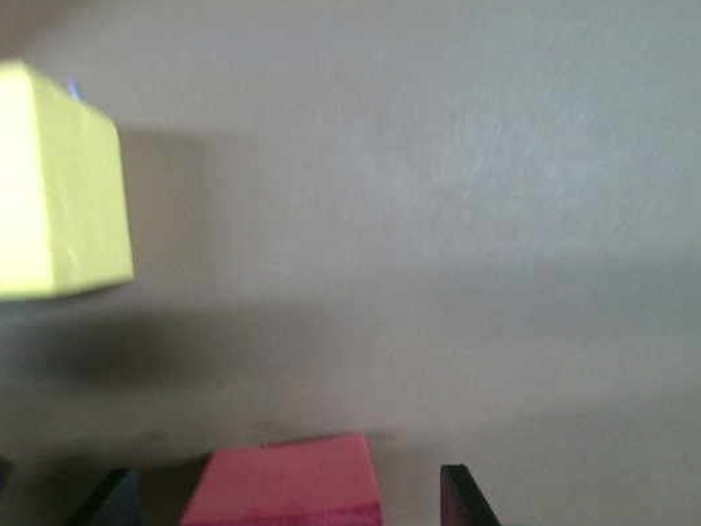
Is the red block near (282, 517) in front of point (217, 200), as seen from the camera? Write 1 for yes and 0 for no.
1
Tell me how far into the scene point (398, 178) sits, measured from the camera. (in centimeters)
Approximately 20.1 cm.
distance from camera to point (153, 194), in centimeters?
It's 19.5 cm away.
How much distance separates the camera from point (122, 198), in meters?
Depth: 0.190 m.
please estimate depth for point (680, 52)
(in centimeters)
That's 20.8 cm.
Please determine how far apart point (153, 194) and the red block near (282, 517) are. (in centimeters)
It comes to 12.6 cm.
